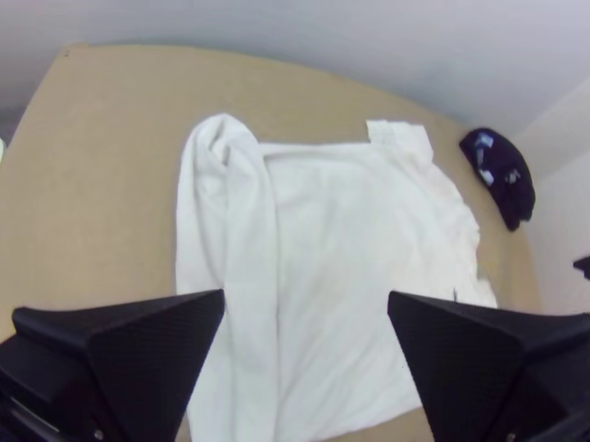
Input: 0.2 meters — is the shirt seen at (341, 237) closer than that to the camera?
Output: no
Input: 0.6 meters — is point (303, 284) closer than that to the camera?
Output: yes
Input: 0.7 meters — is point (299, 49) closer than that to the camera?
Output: yes
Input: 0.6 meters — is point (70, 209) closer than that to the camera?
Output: yes
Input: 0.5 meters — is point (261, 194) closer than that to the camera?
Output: yes
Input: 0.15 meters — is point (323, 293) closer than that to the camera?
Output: no
